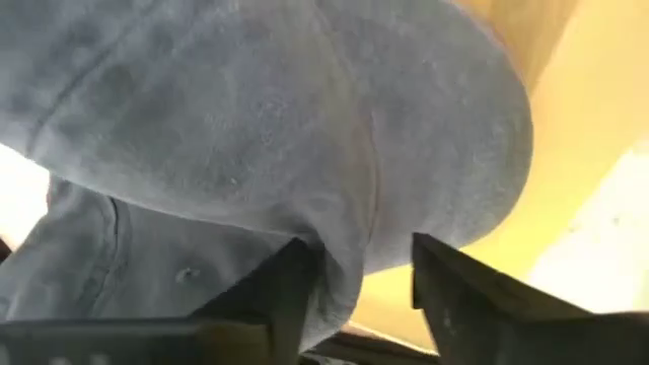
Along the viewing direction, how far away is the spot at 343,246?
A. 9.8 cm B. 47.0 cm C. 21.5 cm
A

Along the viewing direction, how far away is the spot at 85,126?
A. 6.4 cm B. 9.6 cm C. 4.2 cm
B

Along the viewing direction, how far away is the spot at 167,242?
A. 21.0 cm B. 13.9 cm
B

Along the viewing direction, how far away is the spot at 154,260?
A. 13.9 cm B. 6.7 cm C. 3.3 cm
A

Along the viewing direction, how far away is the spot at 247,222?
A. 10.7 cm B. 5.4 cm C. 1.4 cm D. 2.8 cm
A

